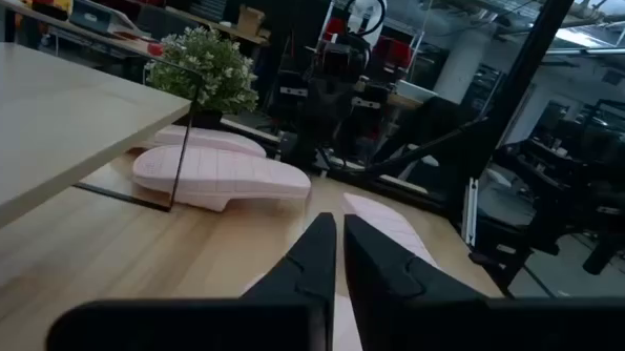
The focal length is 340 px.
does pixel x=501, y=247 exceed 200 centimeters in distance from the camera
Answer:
no
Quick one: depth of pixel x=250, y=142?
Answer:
about 58.4 centimeters
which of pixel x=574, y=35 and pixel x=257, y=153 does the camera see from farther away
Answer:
pixel x=574, y=35
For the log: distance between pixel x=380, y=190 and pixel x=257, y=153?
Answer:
about 35.4 centimeters
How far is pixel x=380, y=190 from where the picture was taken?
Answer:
about 79.4 centimeters
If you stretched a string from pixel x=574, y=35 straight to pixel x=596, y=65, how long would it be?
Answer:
about 51.9 centimeters
